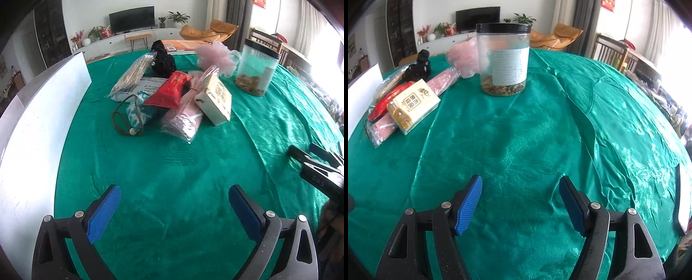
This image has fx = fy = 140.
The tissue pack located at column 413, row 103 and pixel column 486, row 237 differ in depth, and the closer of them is pixel column 486, row 237.
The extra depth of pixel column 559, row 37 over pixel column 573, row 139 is 1466 mm.
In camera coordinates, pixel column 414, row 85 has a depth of 152 mm.
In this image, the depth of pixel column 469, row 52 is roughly 212 mm.
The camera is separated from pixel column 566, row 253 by 81 mm.
